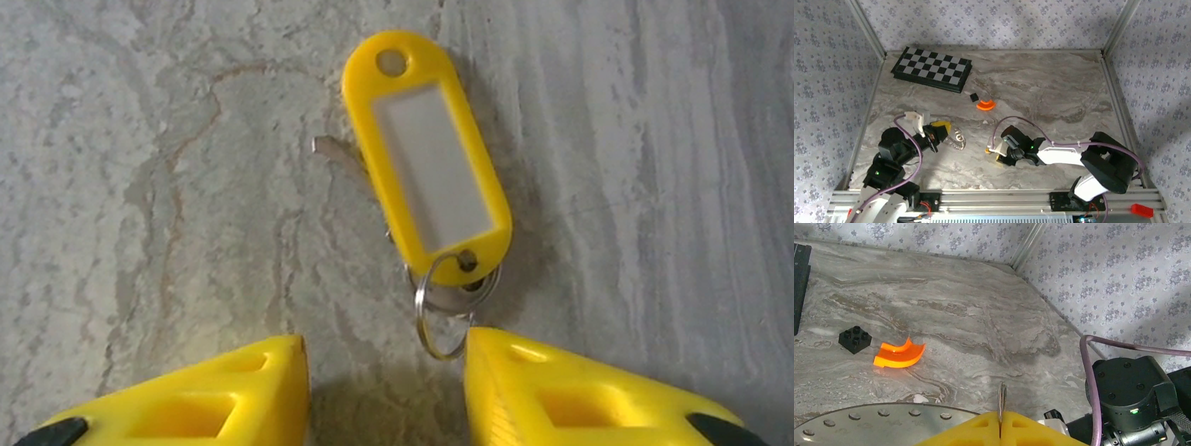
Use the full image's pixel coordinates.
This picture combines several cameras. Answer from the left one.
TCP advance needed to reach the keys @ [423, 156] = 2.2 cm
